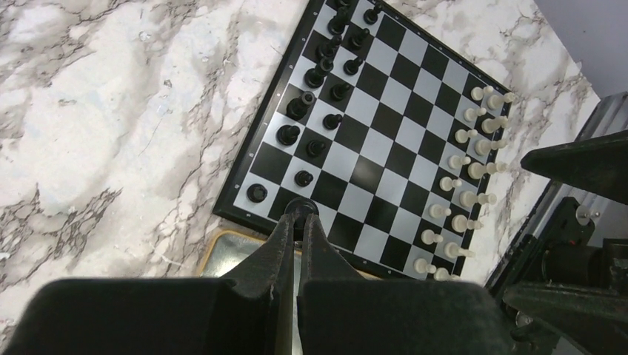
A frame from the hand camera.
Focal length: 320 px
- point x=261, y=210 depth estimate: 29 centimeters
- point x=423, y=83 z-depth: 36 centimeters
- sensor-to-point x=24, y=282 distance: 25 centimeters
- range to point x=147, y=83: 28 centimeters
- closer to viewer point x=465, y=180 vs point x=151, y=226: Point x=151, y=226
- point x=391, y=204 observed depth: 34 centimeters
